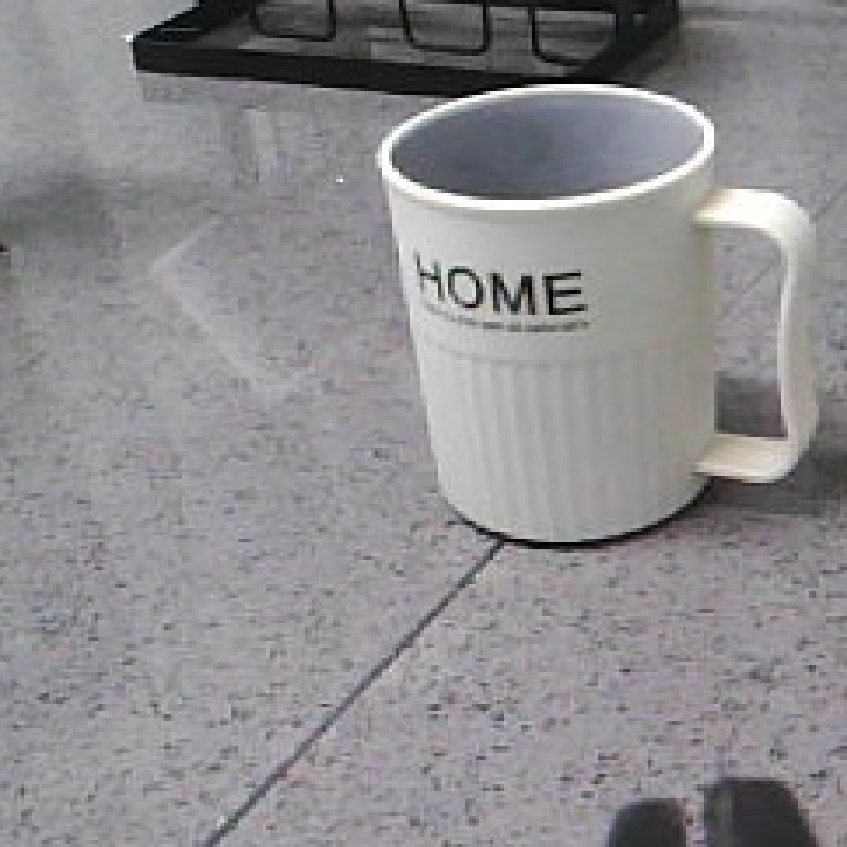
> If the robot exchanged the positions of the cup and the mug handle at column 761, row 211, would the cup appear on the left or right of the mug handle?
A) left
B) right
B
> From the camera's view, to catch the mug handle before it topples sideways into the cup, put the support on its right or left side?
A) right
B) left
B
